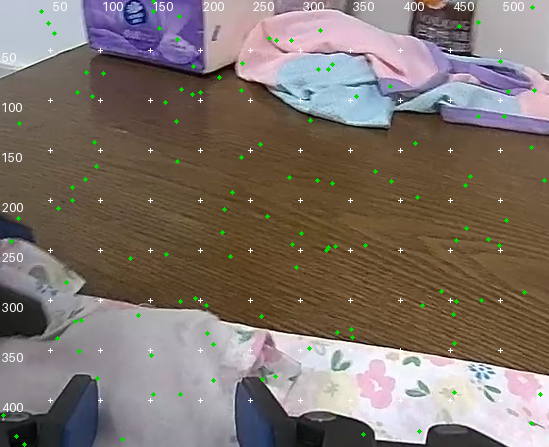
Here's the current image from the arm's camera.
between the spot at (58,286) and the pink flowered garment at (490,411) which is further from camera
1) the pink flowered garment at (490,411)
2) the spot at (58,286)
2) the spot at (58,286)
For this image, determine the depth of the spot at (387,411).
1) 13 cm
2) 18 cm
2) 18 cm
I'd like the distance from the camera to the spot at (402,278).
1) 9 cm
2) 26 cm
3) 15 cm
2) 26 cm
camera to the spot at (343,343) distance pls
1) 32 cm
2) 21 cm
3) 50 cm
2) 21 cm
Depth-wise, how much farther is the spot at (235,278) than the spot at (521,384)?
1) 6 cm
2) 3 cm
1) 6 cm
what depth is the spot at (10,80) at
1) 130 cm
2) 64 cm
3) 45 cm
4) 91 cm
3) 45 cm
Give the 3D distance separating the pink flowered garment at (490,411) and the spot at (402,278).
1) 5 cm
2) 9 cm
2) 9 cm
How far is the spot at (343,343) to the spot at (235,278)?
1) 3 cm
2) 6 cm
2) 6 cm
